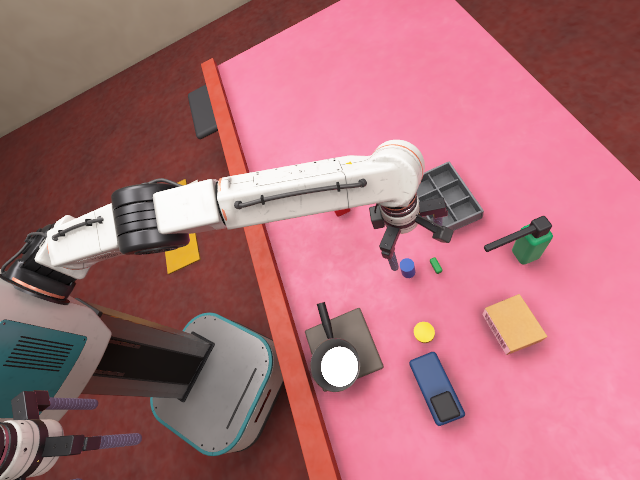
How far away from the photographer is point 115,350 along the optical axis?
1155 mm

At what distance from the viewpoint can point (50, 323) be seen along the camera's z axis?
766 millimetres

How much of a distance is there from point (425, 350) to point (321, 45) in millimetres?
1198

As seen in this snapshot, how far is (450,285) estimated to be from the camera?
89.5cm

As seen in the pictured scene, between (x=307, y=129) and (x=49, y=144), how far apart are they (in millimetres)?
3029

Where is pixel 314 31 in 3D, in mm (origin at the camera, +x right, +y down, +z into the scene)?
(-22, -849, 1468)

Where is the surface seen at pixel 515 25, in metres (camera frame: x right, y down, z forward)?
(1.182, -1.297, 2.178)

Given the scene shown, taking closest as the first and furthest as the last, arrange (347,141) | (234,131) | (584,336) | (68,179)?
(584,336), (347,141), (234,131), (68,179)

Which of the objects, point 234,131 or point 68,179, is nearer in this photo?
point 234,131

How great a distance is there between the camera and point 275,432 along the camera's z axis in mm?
1617

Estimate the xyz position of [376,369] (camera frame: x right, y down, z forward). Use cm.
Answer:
(13.4, 30.7, 85.4)

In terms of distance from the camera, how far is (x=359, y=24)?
1404mm

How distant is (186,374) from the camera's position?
1.500m

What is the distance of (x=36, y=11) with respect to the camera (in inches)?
108.30

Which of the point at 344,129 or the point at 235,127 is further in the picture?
the point at 235,127

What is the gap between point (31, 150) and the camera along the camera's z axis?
3194 mm

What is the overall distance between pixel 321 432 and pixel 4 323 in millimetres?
674

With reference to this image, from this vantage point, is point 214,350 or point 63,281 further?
point 214,350

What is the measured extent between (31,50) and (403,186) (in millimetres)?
3766

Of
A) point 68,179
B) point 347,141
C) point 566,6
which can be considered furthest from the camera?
point 68,179

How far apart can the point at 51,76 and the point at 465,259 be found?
12.535 ft

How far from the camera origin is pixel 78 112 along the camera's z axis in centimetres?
322.7

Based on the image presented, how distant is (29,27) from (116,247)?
11.208ft
